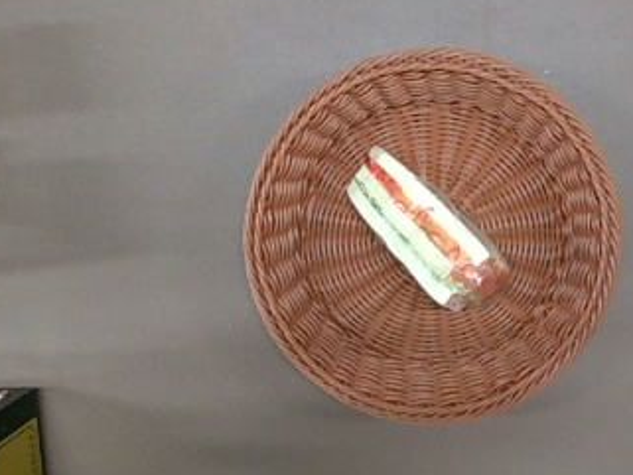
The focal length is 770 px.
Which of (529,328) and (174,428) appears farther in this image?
(174,428)

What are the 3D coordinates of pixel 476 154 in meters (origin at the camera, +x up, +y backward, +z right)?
(0.065, -0.593, 0.126)

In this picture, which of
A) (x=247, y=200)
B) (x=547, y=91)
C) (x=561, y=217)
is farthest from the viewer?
(x=247, y=200)

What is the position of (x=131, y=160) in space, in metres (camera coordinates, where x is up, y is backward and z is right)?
(0.061, -0.640, -0.146)

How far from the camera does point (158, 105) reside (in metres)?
0.632

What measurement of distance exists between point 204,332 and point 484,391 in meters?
0.236

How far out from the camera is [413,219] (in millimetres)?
546

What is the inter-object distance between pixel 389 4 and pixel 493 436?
1.191 ft

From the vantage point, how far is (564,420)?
0.623m

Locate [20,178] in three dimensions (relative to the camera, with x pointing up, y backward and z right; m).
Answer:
(0.047, -0.652, -0.234)

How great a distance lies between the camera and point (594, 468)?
623 mm

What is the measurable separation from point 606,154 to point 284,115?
0.258 metres

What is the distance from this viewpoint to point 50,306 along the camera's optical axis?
2.171 ft

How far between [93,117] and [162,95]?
5.8 centimetres

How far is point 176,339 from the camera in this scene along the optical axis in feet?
2.142

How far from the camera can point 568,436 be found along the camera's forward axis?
0.623 m

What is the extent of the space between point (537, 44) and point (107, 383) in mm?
449

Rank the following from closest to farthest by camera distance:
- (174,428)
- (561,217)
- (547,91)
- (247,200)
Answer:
(547,91) < (561,217) < (247,200) < (174,428)

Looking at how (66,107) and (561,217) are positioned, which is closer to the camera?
(561,217)

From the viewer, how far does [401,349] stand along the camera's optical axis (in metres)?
0.613

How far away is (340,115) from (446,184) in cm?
10.0

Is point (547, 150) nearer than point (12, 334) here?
Yes

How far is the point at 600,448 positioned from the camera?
2.038ft
